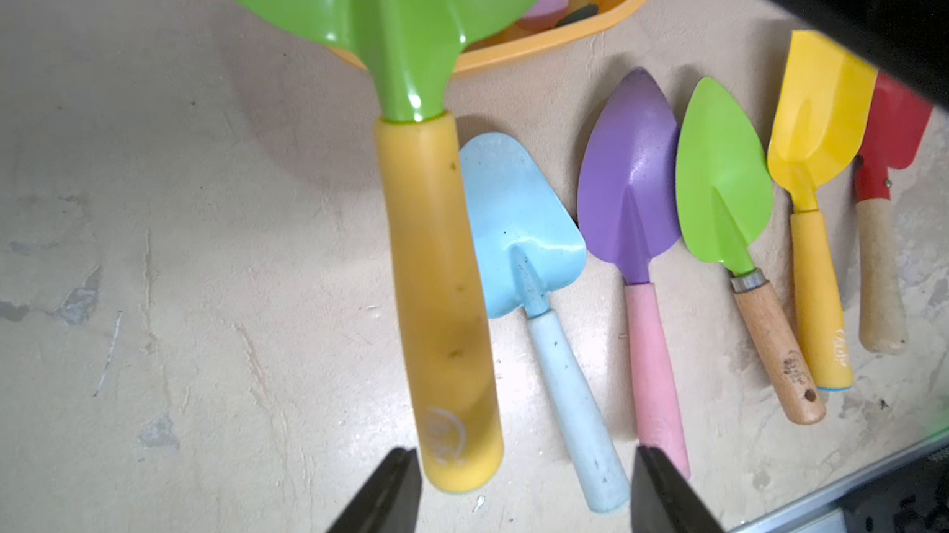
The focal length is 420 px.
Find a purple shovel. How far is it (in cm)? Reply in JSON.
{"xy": [628, 219], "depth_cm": 23.9}
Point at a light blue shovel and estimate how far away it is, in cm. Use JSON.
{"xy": [529, 245], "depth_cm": 22.5}
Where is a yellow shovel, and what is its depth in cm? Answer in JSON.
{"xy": [827, 92], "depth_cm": 24.7}
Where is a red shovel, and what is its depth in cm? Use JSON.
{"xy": [897, 121], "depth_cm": 26.7}
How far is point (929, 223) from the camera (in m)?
0.295
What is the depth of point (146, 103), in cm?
19.2
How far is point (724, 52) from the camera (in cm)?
25.2
